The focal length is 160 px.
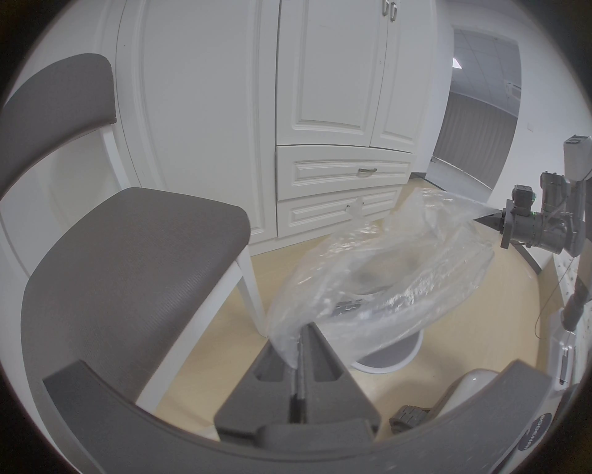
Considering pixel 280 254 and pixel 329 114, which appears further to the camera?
pixel 280 254

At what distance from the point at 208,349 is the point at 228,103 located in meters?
0.685

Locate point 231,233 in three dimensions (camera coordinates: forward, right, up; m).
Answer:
(0.147, -0.062, 0.004)

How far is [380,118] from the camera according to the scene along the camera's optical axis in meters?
0.490

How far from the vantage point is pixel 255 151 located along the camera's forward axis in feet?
1.353

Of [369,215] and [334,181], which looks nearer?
[334,181]

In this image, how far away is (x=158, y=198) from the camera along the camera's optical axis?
0.650 feet

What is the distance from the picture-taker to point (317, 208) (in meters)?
0.657

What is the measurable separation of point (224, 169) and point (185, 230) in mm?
335

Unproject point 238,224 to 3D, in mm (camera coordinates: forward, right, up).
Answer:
(159, -60, 14)

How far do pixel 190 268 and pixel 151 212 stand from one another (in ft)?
0.468

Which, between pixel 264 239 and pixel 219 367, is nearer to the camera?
pixel 219 367

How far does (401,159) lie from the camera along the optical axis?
0.663m

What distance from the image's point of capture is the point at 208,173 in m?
0.393

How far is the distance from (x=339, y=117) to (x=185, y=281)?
58.7 centimetres

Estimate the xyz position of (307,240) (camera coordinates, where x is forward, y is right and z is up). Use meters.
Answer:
(0.780, 0.059, -0.012)

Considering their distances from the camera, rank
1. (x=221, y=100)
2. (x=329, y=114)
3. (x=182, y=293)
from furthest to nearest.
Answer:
1. (x=329, y=114)
2. (x=221, y=100)
3. (x=182, y=293)

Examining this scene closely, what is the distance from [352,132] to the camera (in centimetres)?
49.1

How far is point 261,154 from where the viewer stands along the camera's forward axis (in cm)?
42.4

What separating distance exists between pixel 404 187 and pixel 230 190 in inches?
70.53

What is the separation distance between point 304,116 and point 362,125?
0.795 feet

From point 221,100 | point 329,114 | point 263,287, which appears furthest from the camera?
point 263,287

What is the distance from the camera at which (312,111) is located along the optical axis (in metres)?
0.394
